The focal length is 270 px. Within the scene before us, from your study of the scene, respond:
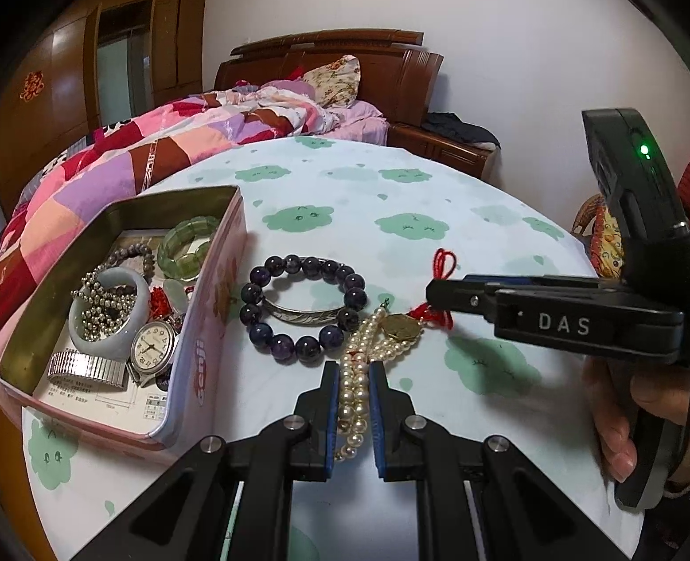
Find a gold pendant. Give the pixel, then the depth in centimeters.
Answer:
[399, 327], 15.5 centimeters

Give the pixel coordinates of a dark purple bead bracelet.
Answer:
[304,308]

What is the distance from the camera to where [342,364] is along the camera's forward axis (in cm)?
13.0

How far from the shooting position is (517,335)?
8.4 cm

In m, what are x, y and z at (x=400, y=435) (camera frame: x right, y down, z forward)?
(0.017, 0.047, 0.072)

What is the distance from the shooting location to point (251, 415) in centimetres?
11.8

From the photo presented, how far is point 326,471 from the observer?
2.44 inches

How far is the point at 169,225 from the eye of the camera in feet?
0.713

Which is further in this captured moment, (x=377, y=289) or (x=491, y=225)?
(x=491, y=225)

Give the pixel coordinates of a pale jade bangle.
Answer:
[107,322]

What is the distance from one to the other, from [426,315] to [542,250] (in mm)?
180

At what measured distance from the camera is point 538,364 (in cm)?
14.2

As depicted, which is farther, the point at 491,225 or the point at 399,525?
the point at 491,225

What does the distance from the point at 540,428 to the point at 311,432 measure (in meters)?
0.134

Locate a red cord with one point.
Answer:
[442, 265]

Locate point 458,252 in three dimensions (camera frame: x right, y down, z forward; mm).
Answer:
(101, -26, 227)

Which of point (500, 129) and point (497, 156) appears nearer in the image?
point (500, 129)

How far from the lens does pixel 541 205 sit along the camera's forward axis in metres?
1.310

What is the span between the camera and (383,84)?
1.243 metres

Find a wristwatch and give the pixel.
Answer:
(151,348)

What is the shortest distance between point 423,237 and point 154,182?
723 mm

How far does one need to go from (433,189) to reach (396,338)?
0.231 meters

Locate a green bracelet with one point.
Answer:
[189,253]
